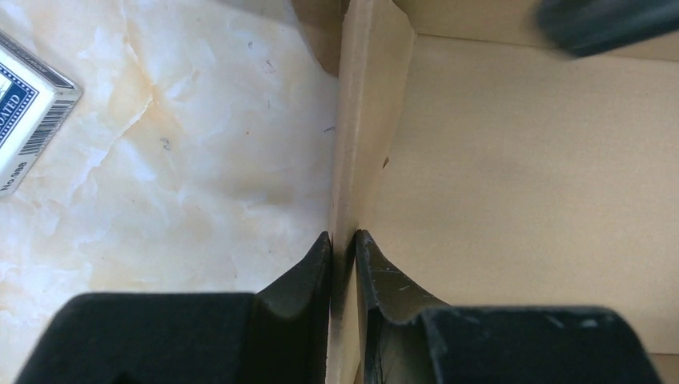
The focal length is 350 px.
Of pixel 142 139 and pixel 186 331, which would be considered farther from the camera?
pixel 142 139

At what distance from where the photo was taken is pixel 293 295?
0.08 m

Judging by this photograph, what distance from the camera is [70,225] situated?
0.594ft

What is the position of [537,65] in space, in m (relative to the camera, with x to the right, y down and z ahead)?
(0.098, -0.065, 0.175)

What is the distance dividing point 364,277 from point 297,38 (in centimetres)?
12.8

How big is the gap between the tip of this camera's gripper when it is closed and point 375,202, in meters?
0.04

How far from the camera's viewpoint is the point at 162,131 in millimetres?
175

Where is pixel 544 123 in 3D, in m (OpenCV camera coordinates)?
(0.106, -0.037, 0.183)

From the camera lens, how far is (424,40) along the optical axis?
0.557 ft

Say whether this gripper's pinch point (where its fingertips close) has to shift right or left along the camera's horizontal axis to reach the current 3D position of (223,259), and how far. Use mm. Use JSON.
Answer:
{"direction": "left", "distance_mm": 67}

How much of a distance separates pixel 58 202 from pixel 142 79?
0.08 meters

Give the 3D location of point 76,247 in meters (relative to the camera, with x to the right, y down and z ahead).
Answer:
(-0.144, 0.030, 0.184)

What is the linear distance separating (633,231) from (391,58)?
179mm

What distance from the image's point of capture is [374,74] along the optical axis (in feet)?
0.42

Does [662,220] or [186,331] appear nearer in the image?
[186,331]

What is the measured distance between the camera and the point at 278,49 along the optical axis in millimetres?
171

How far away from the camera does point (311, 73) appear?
175 millimetres

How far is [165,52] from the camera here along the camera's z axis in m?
0.17

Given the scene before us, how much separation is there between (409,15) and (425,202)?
3.72 inches

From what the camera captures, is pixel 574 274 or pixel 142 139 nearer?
pixel 142 139

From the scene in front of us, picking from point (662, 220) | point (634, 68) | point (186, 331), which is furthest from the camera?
point (662, 220)

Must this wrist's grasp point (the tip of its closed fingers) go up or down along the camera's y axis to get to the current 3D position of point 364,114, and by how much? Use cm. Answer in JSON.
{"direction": "up", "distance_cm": 4.8}

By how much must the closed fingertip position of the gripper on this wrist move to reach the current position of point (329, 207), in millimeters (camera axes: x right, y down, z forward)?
(-9, -11, 41)

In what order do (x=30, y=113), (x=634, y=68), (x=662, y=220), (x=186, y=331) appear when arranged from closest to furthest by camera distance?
(x=186, y=331), (x=30, y=113), (x=634, y=68), (x=662, y=220)

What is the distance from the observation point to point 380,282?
0.09 m

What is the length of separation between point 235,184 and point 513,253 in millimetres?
164

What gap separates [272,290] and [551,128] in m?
0.17
